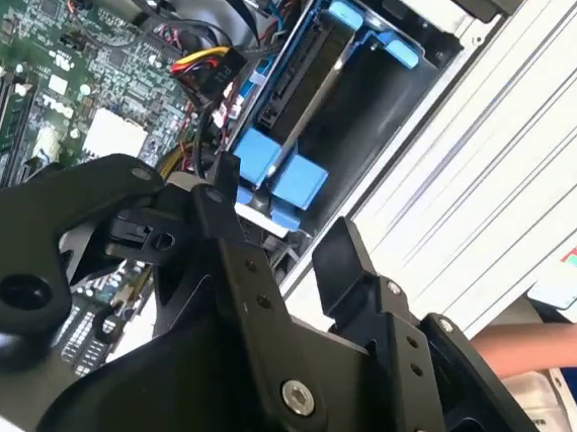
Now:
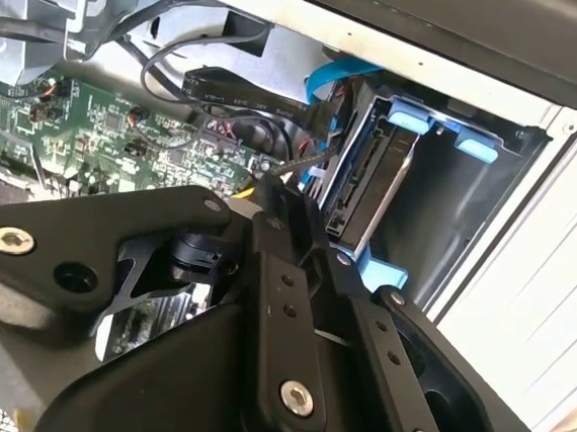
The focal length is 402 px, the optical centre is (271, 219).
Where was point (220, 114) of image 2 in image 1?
[168, 17]
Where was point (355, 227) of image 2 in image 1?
[286, 120]
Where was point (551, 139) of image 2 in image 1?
[462, 48]
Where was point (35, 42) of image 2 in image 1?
out of view
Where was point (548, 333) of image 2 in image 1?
[441, 284]
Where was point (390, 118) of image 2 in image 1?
[330, 8]
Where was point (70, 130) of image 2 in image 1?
out of view
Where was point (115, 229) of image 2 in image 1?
on the gripper
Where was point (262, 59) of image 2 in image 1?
out of view
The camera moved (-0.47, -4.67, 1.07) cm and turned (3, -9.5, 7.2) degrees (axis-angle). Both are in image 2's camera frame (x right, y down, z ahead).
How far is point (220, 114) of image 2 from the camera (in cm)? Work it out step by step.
Match in image 1: (168, 17)
Lens distortion: small
Corrected for the turn = (168, 17) rotated by (-3, 9.5, -7.2) degrees = (217, 58)
Shift in y = 58 − 114 = -56 px
Pixels from centre = 58 − 219 = -161 px
Depth = (focal length × move down − pixels from centre × move ahead) ÷ shift = (402 × (-4.67) − (-161) × 1.07) ÷ (-56) = (-1877.34 − (-172.27)) ÷ (-56) = -1705.07 ÷ (-56) = 30.4 cm
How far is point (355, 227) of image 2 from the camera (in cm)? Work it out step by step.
Match in image 1: (286, 120)
Lens distortion: small
Corrected for the turn = (286, 120) rotated by (-3, 9.5, -7.2) degrees = (342, 135)
Shift in y = 135 − 227 = -92 px
Pixels from centre = 135 − 219 = -84 px
Depth = (focal length × move down − pixels from centre × move ahead) ÷ shift = (402 × (-4.67) − (-84) × 1.07) ÷ (-92) = (-1877.34 − (-89.88)) ÷ (-92) = -1787.46 ÷ (-92) = 19.4 cm
